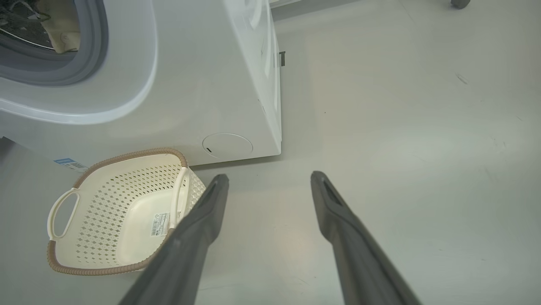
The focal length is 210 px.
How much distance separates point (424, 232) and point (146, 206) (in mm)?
615

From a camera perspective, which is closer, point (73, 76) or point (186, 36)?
point (186, 36)

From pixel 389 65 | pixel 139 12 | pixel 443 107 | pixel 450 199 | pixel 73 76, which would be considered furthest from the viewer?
pixel 389 65

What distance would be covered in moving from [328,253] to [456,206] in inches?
9.76

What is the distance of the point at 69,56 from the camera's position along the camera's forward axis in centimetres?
33.0

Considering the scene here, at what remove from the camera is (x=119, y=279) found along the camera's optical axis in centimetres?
45.4

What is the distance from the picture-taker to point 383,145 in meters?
0.464

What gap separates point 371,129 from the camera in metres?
0.494

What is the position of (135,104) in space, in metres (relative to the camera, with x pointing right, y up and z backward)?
(-0.227, 0.076, -0.349)

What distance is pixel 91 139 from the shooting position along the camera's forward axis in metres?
0.428

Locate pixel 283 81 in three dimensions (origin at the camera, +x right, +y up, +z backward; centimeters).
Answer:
(4.4, 21.3, -65.4)

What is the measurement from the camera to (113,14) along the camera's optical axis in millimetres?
244

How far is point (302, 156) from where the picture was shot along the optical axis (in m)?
0.496

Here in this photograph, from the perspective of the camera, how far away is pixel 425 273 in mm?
328

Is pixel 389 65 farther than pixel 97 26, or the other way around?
pixel 389 65

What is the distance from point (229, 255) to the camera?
41.9 centimetres

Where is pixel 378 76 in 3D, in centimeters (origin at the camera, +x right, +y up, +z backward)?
(30.1, 20.2, -57.3)

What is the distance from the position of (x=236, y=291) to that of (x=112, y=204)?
0.373 meters

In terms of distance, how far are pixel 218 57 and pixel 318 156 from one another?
1.018ft

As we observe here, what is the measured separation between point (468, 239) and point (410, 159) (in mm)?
169

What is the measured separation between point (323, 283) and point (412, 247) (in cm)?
16.6

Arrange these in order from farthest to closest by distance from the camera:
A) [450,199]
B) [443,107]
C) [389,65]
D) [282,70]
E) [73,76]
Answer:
[282,70]
[389,65]
[443,107]
[450,199]
[73,76]
